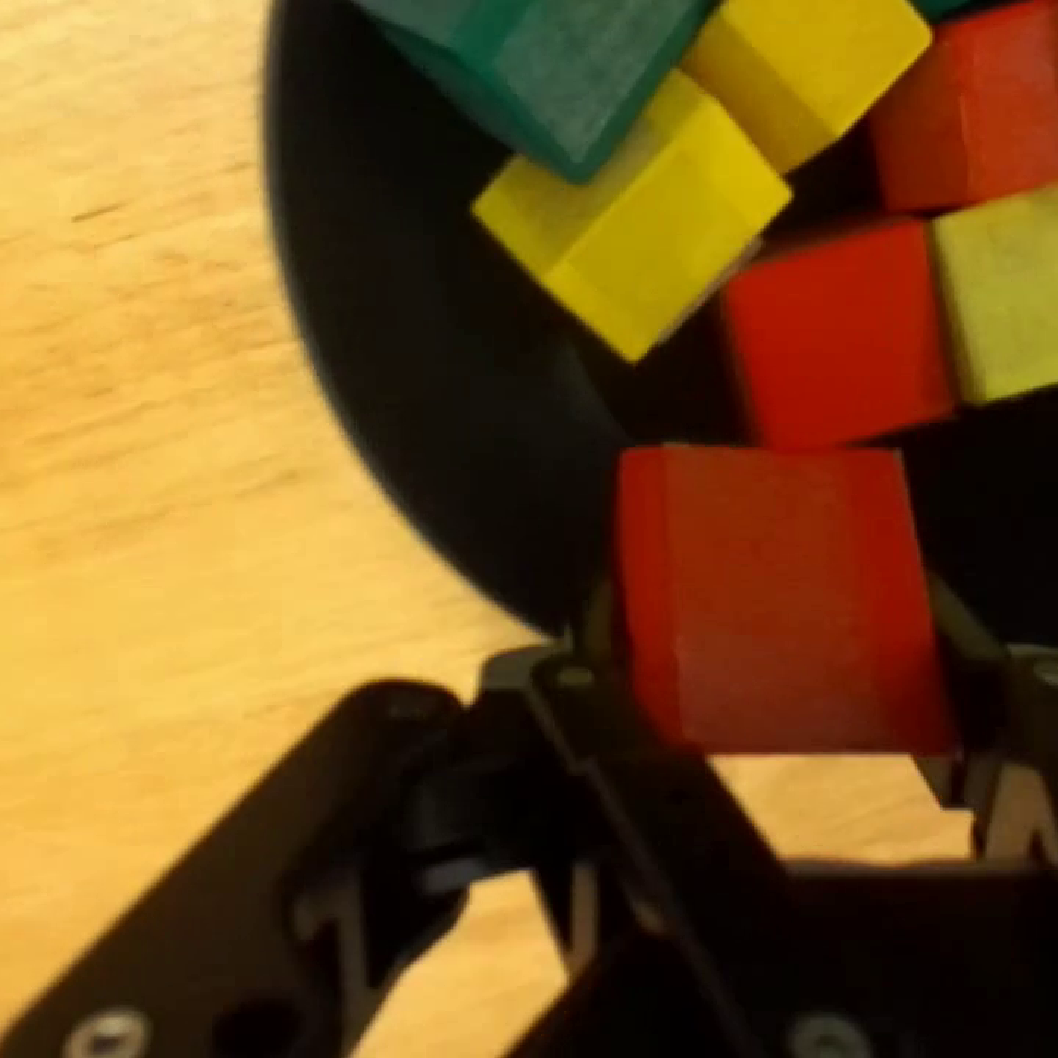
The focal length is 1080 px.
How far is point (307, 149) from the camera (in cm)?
15.6
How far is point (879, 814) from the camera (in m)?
0.272
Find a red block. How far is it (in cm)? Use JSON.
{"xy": [770, 567], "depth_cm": 14.7}
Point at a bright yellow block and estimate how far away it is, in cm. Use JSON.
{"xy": [632, 240], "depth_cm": 18.3}
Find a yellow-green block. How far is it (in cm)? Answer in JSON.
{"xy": [1030, 254], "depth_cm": 18.3}
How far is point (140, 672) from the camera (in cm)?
26.1
